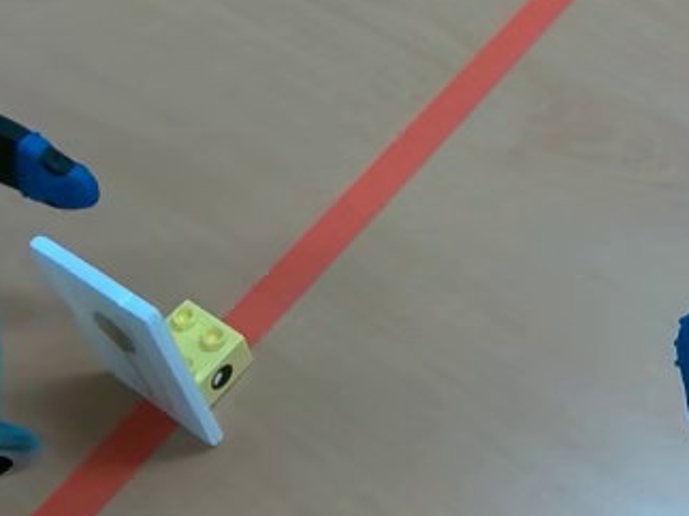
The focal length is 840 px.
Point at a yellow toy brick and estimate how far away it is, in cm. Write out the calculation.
Location: (214, 350)
Endpoints: (187, 302), (232, 382)
Size in pixels = sqrt((232 - 187)^2 + (382 - 302)^2) = 92 px
True size ≈ 3.7 cm
Distance = focal length * true size / size in pixels = 840 * 3.7 / 92 = 33.8 cm
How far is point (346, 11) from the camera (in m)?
0.455
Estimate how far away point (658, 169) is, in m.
0.390
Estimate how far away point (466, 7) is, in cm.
45.4
